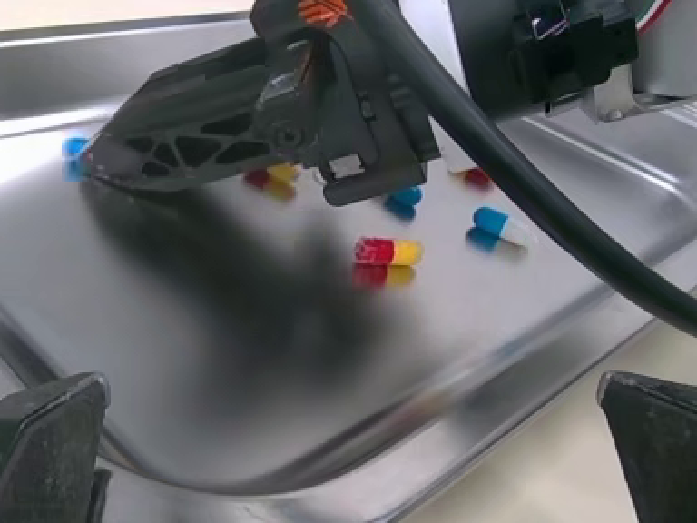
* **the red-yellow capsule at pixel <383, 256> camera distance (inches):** 8.0
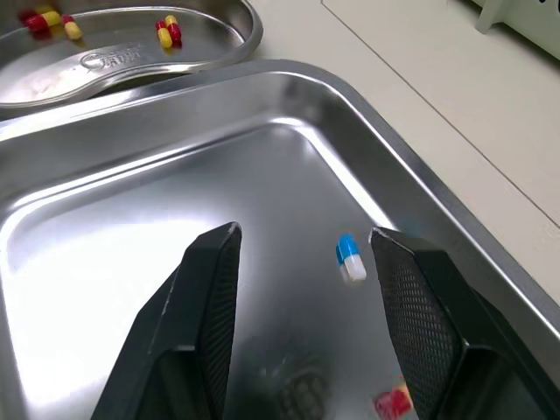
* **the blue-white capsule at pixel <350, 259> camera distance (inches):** 6.1
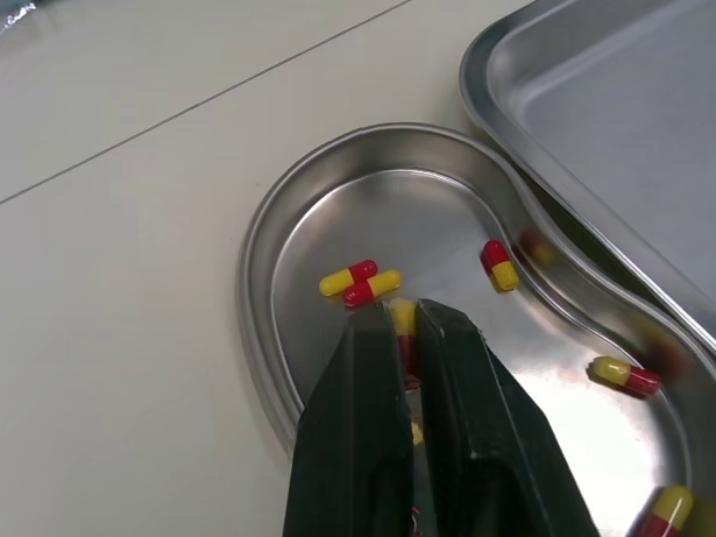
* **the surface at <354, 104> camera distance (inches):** 8.7
